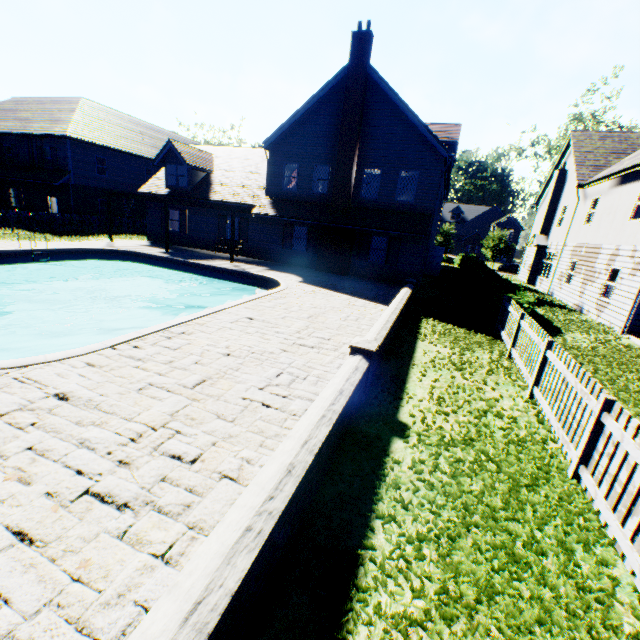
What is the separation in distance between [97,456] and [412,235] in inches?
628

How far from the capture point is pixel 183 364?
240 inches

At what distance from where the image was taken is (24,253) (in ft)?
49.8

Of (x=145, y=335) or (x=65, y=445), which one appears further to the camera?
(x=145, y=335)

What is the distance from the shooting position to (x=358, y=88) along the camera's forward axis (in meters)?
16.6

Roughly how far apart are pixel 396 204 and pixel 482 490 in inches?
647

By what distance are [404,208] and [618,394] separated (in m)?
13.3

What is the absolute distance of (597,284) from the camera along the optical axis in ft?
51.4

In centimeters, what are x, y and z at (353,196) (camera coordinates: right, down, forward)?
(194, -714, 1850)

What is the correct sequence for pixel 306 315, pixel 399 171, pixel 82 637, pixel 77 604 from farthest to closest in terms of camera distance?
pixel 399 171, pixel 306 315, pixel 77 604, pixel 82 637

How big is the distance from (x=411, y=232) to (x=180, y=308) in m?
13.1

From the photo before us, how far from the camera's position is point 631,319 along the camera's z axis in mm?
12539

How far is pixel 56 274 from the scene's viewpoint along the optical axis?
54.6 feet

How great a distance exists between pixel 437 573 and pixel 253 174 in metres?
24.2

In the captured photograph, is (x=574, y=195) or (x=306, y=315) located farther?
(x=574, y=195)

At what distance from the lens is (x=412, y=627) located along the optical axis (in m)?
2.52

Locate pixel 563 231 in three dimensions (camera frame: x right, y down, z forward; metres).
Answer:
(16.50, -6.00, 21.69)

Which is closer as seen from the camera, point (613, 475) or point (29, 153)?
point (613, 475)

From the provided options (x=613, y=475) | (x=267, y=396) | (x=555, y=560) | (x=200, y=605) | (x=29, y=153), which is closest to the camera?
(x=200, y=605)

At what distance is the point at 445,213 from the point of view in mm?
73938

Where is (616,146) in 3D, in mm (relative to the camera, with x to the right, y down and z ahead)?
(19892, -11640, 21469)

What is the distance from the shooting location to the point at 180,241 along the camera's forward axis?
23.5 metres

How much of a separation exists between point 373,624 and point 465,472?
2310mm
